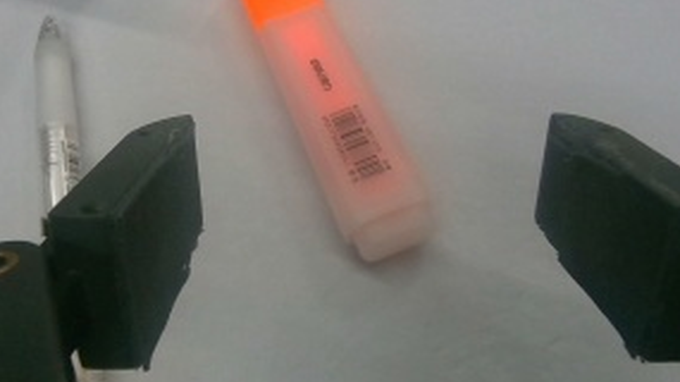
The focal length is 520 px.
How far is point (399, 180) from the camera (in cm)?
13.3
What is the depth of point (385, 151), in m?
0.137
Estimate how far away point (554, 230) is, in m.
0.093
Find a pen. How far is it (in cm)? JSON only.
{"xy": [60, 125], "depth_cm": 16.2}
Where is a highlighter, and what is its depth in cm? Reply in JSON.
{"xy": [328, 99], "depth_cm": 14.7}
